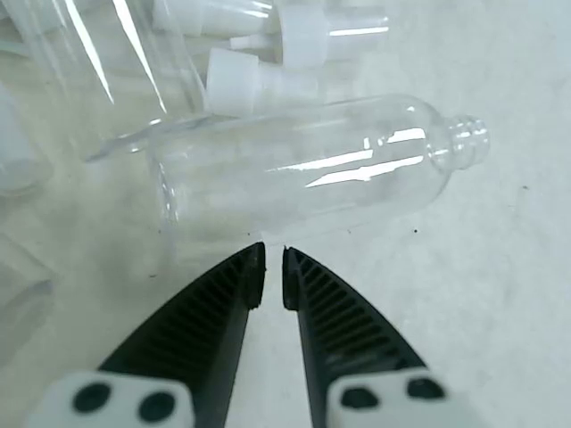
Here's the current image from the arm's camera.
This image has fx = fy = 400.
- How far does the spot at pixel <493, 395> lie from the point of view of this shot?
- about 7.0 inches
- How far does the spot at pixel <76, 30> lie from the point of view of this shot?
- about 6.2 inches
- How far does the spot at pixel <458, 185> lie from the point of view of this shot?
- about 7.3 inches
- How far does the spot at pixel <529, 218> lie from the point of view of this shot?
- about 7.4 inches
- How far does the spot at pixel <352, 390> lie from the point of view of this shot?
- about 3.1 inches
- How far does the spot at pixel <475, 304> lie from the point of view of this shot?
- about 7.1 inches
